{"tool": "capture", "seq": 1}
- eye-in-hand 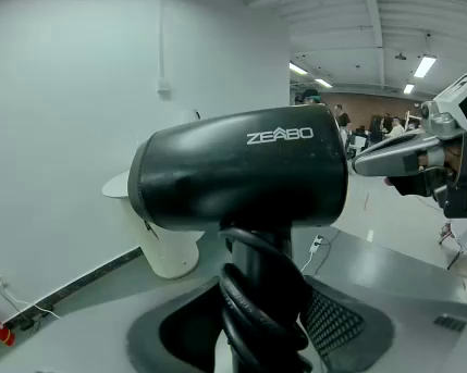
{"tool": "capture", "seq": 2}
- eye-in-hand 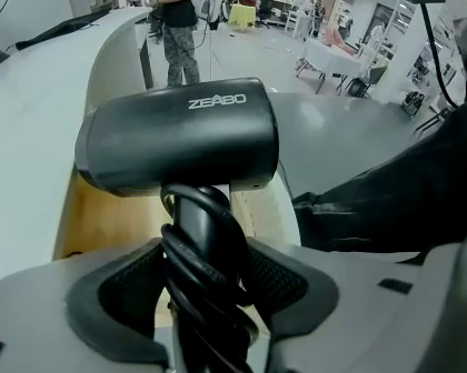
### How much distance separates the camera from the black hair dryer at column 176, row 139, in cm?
About 8.8 centimetres.

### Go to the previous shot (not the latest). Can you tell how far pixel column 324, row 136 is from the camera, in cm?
About 8.6 centimetres.

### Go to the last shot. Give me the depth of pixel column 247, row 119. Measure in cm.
About 9.2 centimetres.

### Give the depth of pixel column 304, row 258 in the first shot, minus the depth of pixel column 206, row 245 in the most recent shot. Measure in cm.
104.2 centimetres.

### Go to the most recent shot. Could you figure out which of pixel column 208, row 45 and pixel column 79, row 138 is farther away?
Pixel column 208, row 45.

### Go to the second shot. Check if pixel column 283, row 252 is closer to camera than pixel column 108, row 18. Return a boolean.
True

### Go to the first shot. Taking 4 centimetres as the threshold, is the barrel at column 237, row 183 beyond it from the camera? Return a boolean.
True

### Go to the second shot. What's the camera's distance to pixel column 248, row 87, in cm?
About 9.3 centimetres.

